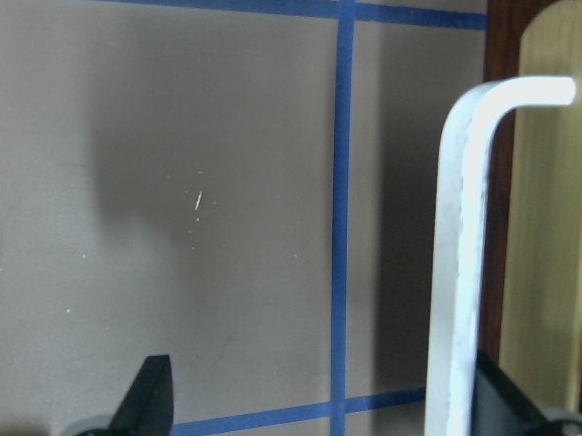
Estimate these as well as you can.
### Would the white handle at [474, 118] need a longer hook than the blue tape at [370, 12] to pull it in to the camera?
(A) no
(B) yes
(A) no

### To set a cup down as far from the white handle at [474, 118] as possible, which side of the image should it go on, left or right?
(A) right
(B) left
(B) left

### From the camera's view, to sweep the blue tape at [370, 12] away from the gripper, do you sweep to the left?
(A) no
(B) yes
(A) no

### If this photo were flipped left to right, which half would the white handle at [474, 118] appear in, right or left?
(A) left
(B) right
(A) left

